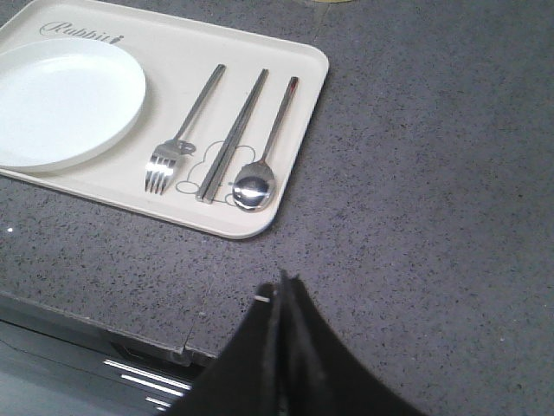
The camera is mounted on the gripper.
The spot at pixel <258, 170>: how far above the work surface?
Around 1.5 cm
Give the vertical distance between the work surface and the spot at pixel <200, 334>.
Around 0.0 cm
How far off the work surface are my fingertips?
Around 20.0 cm
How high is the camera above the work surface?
Around 31.4 cm
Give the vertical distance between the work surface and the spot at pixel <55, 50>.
Around 1.6 cm
